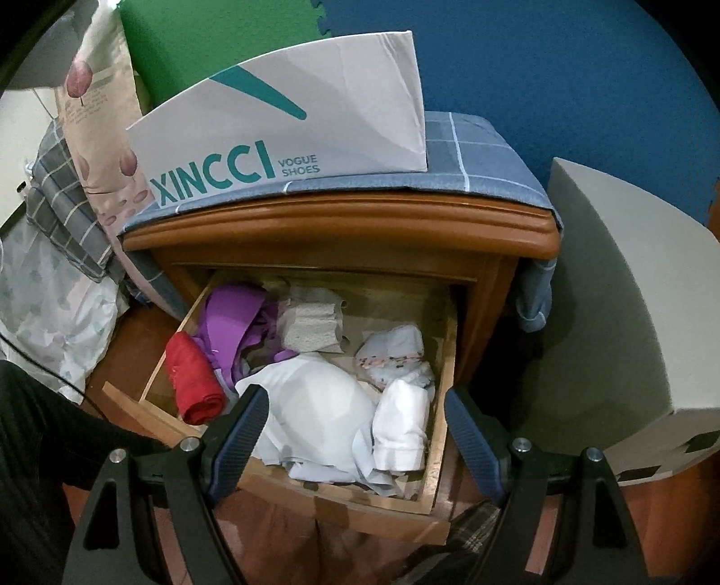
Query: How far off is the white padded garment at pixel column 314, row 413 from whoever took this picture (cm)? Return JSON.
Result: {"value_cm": 25.5}
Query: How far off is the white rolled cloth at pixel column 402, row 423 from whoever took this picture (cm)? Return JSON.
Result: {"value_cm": 23.0}
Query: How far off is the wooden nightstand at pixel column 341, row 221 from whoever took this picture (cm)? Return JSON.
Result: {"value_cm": 17.6}
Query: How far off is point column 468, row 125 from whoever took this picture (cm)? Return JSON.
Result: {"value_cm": 29.7}
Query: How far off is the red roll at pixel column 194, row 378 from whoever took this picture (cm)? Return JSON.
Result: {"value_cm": 26.6}
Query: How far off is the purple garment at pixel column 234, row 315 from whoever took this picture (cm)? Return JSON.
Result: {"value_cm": 32.5}
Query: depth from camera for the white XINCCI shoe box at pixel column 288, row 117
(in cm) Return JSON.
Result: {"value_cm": 16.2}
